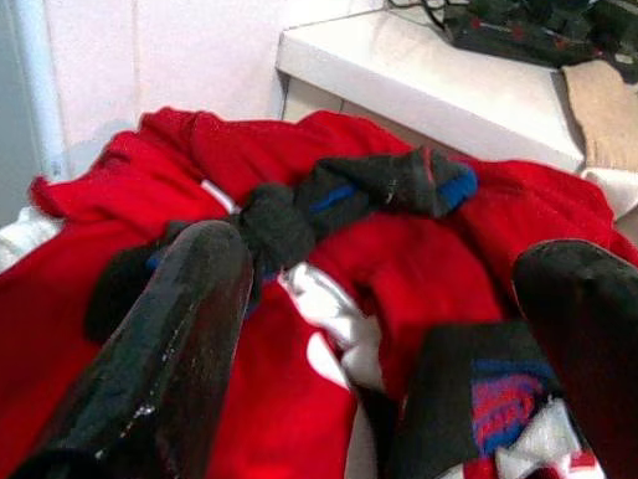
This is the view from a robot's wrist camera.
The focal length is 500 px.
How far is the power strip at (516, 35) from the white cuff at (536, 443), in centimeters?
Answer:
47.3 centimeters
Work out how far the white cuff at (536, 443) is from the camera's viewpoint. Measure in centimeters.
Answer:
18.0 centimeters
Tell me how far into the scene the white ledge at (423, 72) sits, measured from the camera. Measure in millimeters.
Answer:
442 millimeters
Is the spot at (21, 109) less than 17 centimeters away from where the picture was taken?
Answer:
no
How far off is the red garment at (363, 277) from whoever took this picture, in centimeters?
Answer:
23.8 centimeters
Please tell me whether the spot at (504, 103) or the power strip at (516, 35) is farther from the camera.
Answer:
the power strip at (516, 35)
